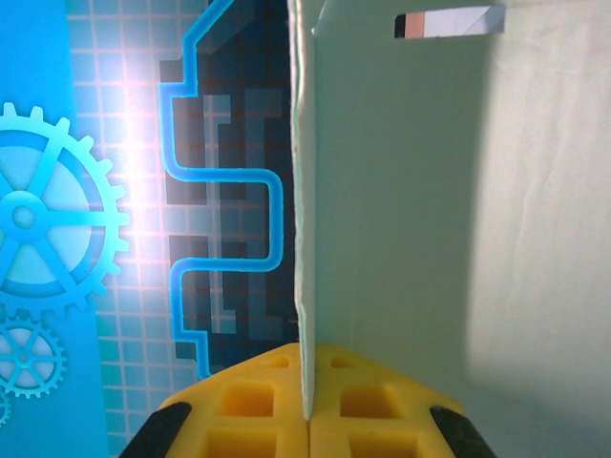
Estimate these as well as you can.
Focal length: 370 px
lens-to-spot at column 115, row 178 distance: 18.8 inches
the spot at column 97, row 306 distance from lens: 20.1 inches
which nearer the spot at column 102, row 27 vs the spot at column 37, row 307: The spot at column 102, row 27
